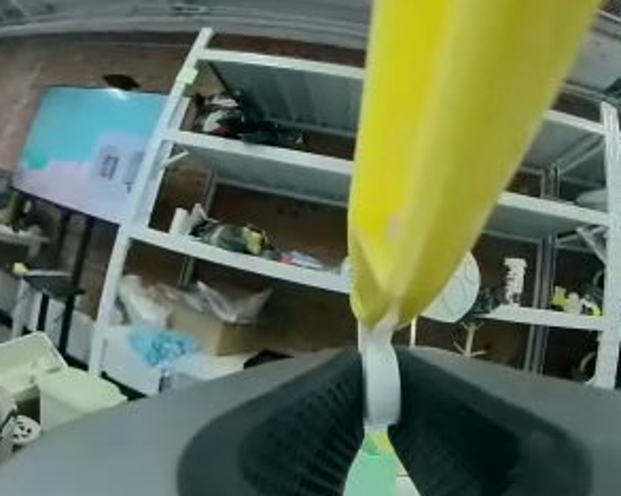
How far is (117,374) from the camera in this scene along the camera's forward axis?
6.066 ft

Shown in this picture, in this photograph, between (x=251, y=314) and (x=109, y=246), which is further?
(x=109, y=246)

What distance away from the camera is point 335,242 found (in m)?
1.831

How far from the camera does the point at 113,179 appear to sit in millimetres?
1568

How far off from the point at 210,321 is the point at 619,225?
1.752 m

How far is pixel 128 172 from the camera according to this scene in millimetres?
1558

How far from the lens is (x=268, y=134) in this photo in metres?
1.226

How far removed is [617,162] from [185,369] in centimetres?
198.7

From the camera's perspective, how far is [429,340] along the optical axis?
1.698 meters

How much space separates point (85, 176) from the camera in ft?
5.259

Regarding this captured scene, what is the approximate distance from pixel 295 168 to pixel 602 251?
138.9cm

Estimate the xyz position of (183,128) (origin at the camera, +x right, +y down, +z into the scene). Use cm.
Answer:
(-66.3, -58.7, 153.9)

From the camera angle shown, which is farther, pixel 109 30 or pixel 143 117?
pixel 109 30

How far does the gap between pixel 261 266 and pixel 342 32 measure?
168.8cm

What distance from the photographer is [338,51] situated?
1977 millimetres

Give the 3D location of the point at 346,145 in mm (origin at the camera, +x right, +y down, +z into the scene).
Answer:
(209, -620, 1859)

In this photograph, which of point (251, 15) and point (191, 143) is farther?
point (251, 15)
